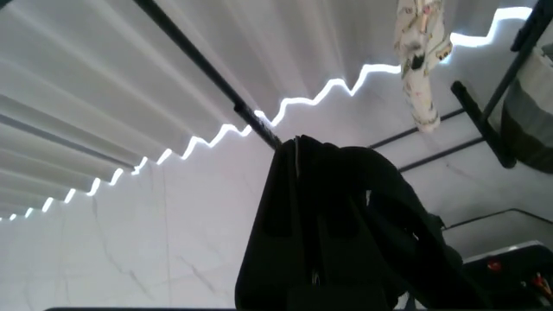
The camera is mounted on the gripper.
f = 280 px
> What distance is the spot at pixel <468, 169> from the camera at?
3.5 feet
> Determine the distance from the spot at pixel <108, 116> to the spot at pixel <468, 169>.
5.1 feet
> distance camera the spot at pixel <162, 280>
4.5 feet
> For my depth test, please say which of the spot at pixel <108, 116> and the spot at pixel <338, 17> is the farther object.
The spot at pixel <108, 116>
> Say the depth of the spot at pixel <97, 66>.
3.4 feet
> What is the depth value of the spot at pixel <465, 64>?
4.0 feet
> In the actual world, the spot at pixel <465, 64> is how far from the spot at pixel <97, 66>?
5.0 feet
